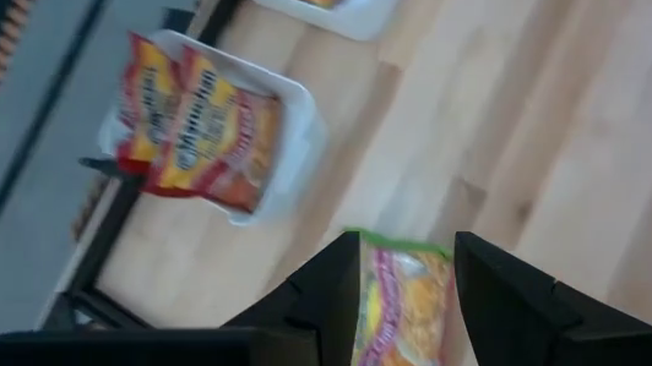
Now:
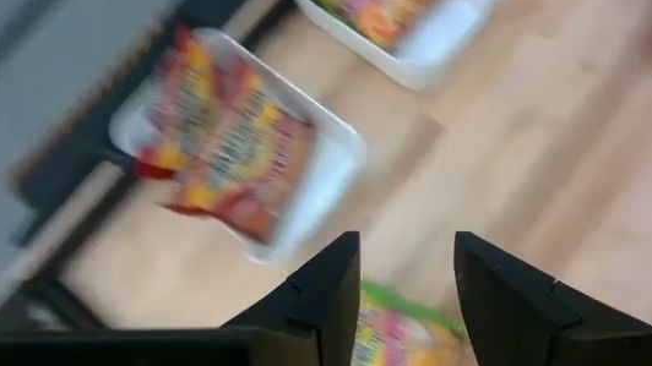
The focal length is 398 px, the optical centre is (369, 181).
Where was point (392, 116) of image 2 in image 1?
[350, 71]
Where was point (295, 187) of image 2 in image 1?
[272, 157]
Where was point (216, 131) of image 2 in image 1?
[177, 115]
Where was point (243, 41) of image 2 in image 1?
[200, 36]
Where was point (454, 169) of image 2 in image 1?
[417, 105]
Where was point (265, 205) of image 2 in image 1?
[241, 175]
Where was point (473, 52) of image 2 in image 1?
out of view
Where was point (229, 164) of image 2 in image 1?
[194, 141]
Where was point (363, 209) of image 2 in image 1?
[339, 166]
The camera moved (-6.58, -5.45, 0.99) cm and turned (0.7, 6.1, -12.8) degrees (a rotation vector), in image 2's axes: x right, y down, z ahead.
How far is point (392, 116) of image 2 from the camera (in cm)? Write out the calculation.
Same point in image 1: (350, 71)
Lens distortion: small
Corrected for the turn = (350, 71) rotated by (-0.7, -6.1, 12.8) degrees = (332, 69)
Parallax in x = 332 − 392 = -60 px
Pixels from centre = 332 − 369 = -37 px
Depth = (focal length × move right − pixels from centre × move ahead) ÷ parallax = (398 × (-6.58) − (-37) × 0.99) ÷ (-60) = (-2618.84 − (-36.63)) ÷ (-60) = -2582.21 ÷ (-60) = 43.0 cm
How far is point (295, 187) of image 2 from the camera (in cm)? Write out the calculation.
Same point in image 1: (272, 157)
Lens distortion: small
Corrected for the turn = (272, 157) rotated by (-0.7, -6.1, 12.8) degrees = (234, 135)
Parallax in x = 234 − 295 = -61 px
Pixels from centre = 234 − 369 = -135 px
Depth = (focal length × move right − pixels from centre × move ahead) ÷ parallax = (398 × (-6.58) − (-135) × 0.99) ÷ (-61) = (-2618.84 − (-133.65)) ÷ (-61) = -2485.19 ÷ (-61) = 40.7 cm
